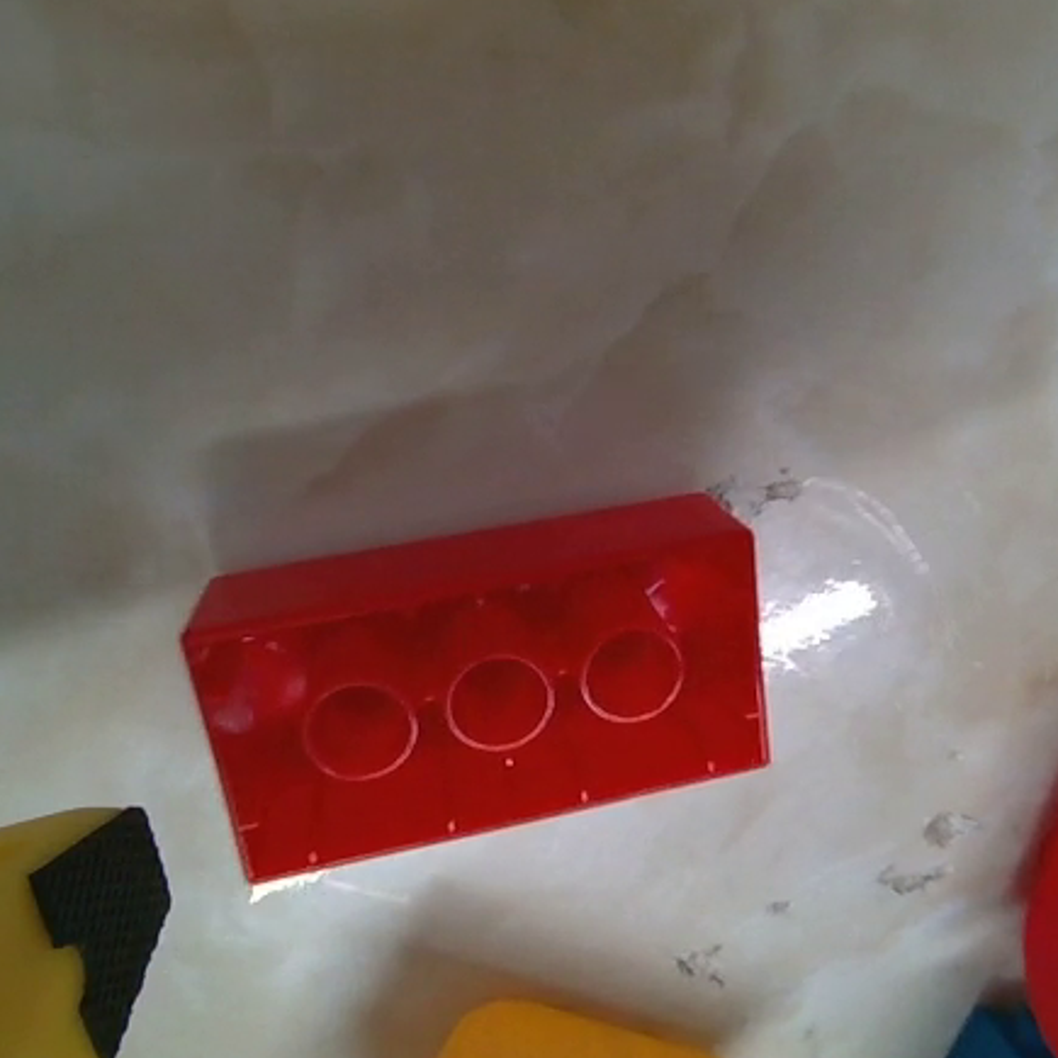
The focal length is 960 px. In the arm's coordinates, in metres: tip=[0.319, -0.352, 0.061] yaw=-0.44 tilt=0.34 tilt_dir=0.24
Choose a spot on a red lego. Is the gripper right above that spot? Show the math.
Red lego: pixel (434, 689)
Where the gripper would land: (579, 754)
Gap right in the image ≈ -0.017 m
Gap up in the image ≈ 0.010 m
Image right, in the arm's axes = (cos(yaw), sin(yaw)) = (cos(-0.44), sin(-0.44)) = (0.905, -0.426)
Image up, in the arm's axes = (-sin(yaw), cos(yaw)) = (0.426, 0.905)
Move = gap right × image right + gap up × image up = -0.017 × (0.905, -0.426) + 0.010 × (0.426, 0.905) = (-0.011, 0.016) m
Target = tip + move = (0.319, -0.352) + (-0.011, 0.016) = (0.308, -0.336) m
Distance to move = √((-0.011)² + 0.016²) = 0.019 m
Lined up (within 0.02 m)? 0.019 < 0.02, so yes
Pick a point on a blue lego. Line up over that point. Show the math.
Blue lego: pixel (995, 1051)
Where the gripper would land: (579, 754)
Gap right in the image ≈ 0.075 m
Gap up in the image ≈ -0.073 m
Image right, in the arm's axes = (cos(yaw), sin(yaw)) = (cos(-0.44), sin(-0.44)) = (0.905, -0.426)
Image up, in the arm's axes = (-sin(yaw), cos(yaw)) = (0.426, 0.905)
Move = gap right × image right + gap up × image up = 0.075 × (0.905, -0.426) + (-0.073) × (0.426, 0.905) = (0.037, -0.098) m
Target = tip + move = (0.319, -0.352) + (0.037, -0.098) = (0.356, -0.450) m
Distance to move = √(0.037² + (-0.098)²) = 0.105 m
Lined up to begin with (within 0.02 m)? 0.105 ≥ 0.02, so no
